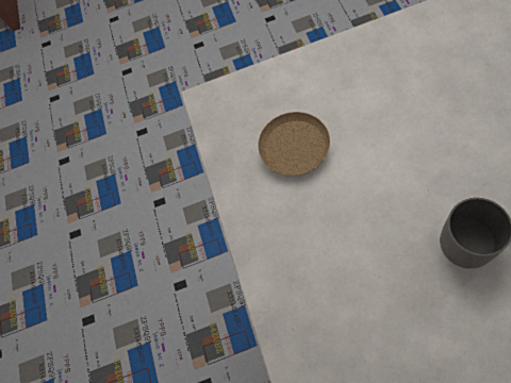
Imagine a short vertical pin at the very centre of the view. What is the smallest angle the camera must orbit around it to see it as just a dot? 26°
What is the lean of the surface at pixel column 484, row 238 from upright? 90°
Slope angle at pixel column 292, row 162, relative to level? 0°
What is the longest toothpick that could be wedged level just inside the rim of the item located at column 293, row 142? 0.11 m
